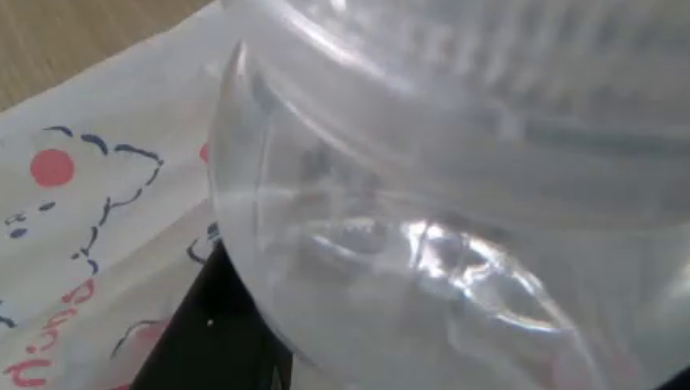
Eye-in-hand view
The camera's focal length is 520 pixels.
Q: Can you tell how far the point at <48, 164> is from the camera (cm)? Answer in JSON.
A: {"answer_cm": 15.9}
Q: distance the point at <176, 227> and the printed bag at <53, 262>
Use cm. Answer in JSON.
A: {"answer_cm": 4.9}
Q: Please compare the printed bag at <53, 262> and the point at <113, 19> and say which is nearer to the camera. Answer in JSON.
A: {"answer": "printed bag at <53, 262>"}
